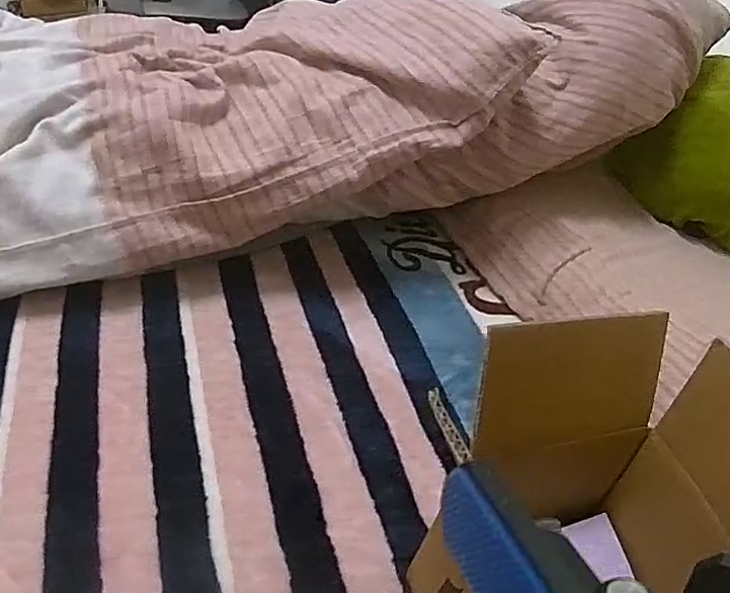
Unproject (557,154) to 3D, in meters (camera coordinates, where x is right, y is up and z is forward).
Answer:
(0.199, 0.139, 0.597)

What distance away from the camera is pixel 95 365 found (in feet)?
1.379

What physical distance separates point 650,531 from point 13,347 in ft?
1.506

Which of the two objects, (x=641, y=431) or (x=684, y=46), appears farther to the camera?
(x=684, y=46)

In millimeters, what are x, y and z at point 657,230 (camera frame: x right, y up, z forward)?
(342, 73, 658)

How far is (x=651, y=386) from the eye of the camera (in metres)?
0.328

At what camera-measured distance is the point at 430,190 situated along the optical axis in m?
0.615

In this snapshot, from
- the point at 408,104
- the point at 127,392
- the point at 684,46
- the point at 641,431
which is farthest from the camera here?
the point at 684,46

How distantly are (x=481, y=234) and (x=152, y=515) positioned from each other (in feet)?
1.449

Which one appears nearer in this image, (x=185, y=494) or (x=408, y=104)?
(x=185, y=494)

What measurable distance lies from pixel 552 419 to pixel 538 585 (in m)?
0.237

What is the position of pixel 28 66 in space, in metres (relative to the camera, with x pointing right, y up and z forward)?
(-0.296, 0.215, 0.477)

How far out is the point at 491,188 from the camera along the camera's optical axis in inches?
24.81

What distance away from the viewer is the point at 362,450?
419mm

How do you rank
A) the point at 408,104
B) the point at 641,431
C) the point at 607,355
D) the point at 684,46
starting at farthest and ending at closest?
the point at 684,46 > the point at 408,104 > the point at 641,431 > the point at 607,355

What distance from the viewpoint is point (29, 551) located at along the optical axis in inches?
11.27

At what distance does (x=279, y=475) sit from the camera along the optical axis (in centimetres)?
38.4

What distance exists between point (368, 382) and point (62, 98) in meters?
0.347

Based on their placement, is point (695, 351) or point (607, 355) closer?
point (607, 355)

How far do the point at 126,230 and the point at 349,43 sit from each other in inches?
10.79

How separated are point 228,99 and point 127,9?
1443mm

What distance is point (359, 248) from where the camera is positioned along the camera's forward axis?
0.642 m

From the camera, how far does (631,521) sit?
0.346 metres
